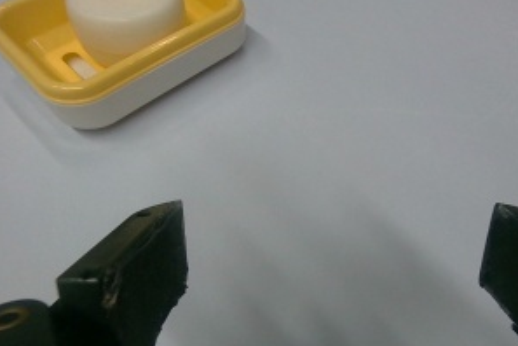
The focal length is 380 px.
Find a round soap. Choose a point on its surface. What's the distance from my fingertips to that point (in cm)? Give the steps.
Where the fingertips would meet: at (325, 228), depth ≈ 11.2 cm
Round soap: at (121, 23), depth ≈ 20.0 cm
Forward = object depth - fingertip depth = 20.0 - 11.2 = 8.8 cm
Right of the fingertips ≈ -10.2 cm
Down from the fingertips ≈ -10.3 cm
Total distance = √(forward² + right² + down²) = √(8.8² + (-10.2)² + (-10.3)²) = 17.0 cm
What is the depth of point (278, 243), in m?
0.194
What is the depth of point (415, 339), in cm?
17.5
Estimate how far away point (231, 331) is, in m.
0.171
